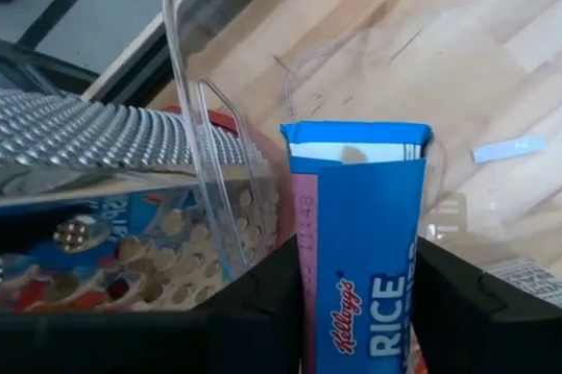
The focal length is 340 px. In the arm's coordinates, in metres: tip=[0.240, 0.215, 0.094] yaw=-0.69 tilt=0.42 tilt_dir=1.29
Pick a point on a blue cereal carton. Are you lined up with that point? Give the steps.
Blue cereal carton: at (357, 239)
Where the gripper would land: (357, 248)
Gap right in the picture ≈ 0.004 m
Gap up in the picture ≈ 0.008 m
Picture right, in the arm's axes = (cos(yaw), sin(yaw)) = (cos(-0.69), sin(-0.69)) = (0.771, -0.637)
Picture up, in the arm's axes = (-sin(yaw), cos(yaw)) = (0.637, 0.771)
Move = gap right × picture right + gap up × picture up = 0.004 × (0.771, -0.637) + 0.008 × (0.637, 0.771) = (0.008, 0.004) m
New position = tip + move = (0.240, 0.215) + (0.008, 0.004) = (0.248, 0.219) m
Distance to move = √(0.008² + 0.004²) = 0.009 m
Lined up (within 0.02 m)? 0.009 < 0.02, so yes
